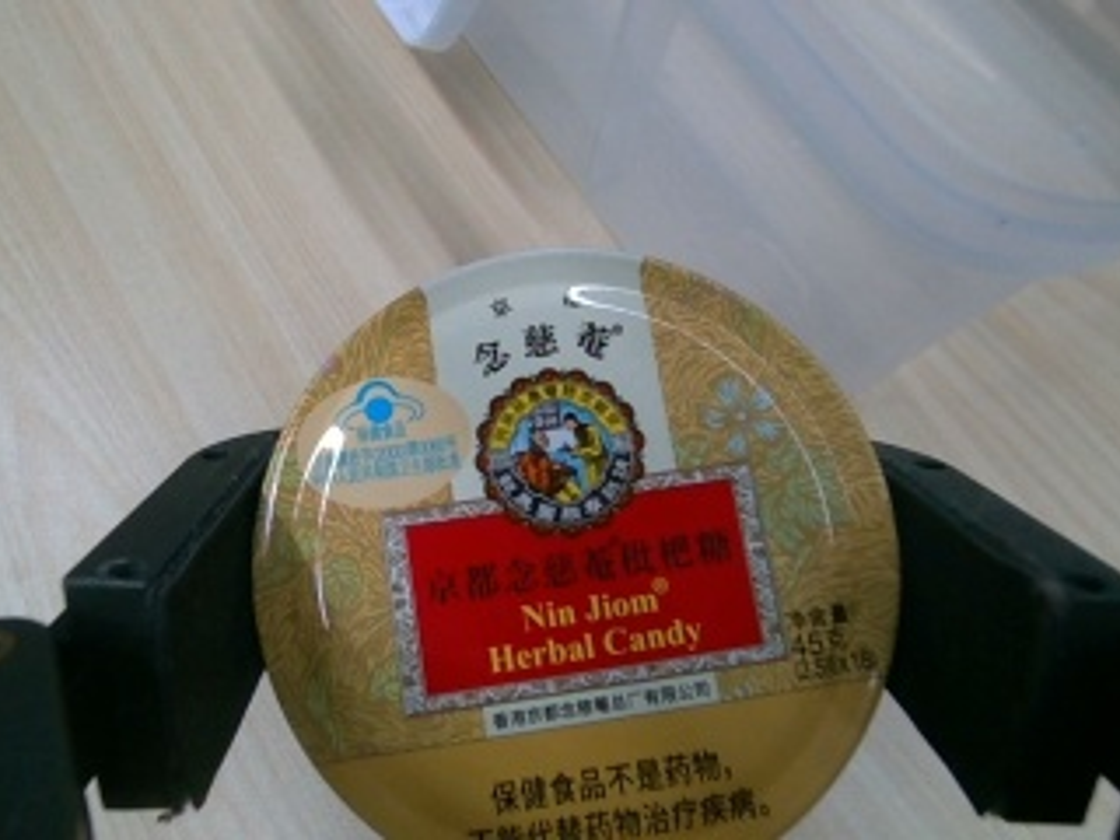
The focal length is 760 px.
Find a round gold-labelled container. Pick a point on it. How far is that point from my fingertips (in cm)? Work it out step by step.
Where the fingertips would meet: pixel (541, 463), depth ≈ 11.2 cm
Round gold-labelled container: pixel (579, 565), depth ≈ 7.7 cm
Ahead = object depth - fingertip depth = 7.7 - 11.2 = -3.5 cm
Right of the fingertips ≈ 0.1 cm
Down from the fingertips ≈ 0.8 cm
Distance = √(ahead² + right² + down²) = √((-3.5)² + 0.1² + 0.8²) = 3.6 cm
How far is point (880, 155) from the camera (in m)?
0.24
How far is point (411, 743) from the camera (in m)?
0.07
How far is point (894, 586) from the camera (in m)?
0.08
